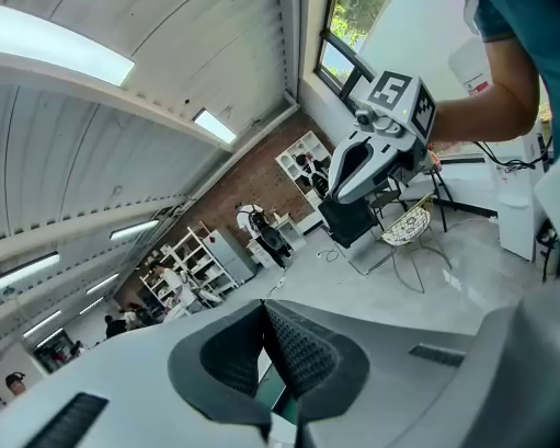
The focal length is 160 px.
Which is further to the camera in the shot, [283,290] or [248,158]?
[248,158]

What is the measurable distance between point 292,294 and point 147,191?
17.673ft

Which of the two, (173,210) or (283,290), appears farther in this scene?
(173,210)

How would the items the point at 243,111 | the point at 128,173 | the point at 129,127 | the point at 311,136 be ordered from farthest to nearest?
the point at 311,136 → the point at 243,111 → the point at 128,173 → the point at 129,127

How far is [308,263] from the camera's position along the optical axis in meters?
4.97

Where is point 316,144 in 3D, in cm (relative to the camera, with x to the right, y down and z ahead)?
(143.7, -307.4, 594.5)

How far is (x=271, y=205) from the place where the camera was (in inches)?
273.88

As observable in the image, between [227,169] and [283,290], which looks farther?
[227,169]

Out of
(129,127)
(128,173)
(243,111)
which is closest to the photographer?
(129,127)

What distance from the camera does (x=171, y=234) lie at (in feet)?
24.00

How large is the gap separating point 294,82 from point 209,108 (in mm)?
2904

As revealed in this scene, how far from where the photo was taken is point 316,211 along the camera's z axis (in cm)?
694.2

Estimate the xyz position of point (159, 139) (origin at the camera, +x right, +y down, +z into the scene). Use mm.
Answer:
(-2782, -1980, 2983)

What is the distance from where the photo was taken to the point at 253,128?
228.02 inches

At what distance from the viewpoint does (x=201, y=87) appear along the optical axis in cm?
255.4

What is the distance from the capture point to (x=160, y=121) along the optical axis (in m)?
2.20

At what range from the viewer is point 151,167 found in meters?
3.55

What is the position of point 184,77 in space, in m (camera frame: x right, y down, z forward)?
(-1.669, -2.681, 2.057)

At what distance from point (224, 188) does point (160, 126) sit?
13.566 feet

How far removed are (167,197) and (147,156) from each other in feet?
10.05

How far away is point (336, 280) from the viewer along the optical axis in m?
3.47

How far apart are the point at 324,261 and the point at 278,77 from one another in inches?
222.72

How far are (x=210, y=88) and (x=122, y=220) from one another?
196.48 inches
